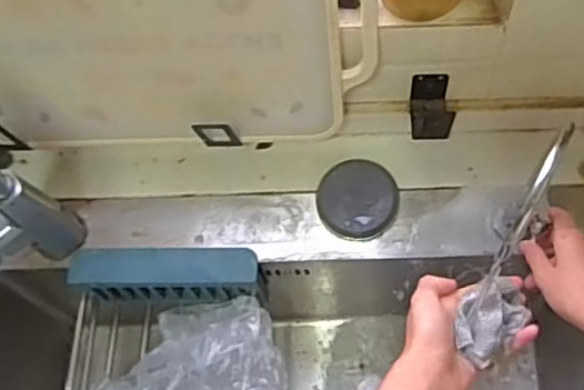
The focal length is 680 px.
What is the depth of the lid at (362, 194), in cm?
71.6
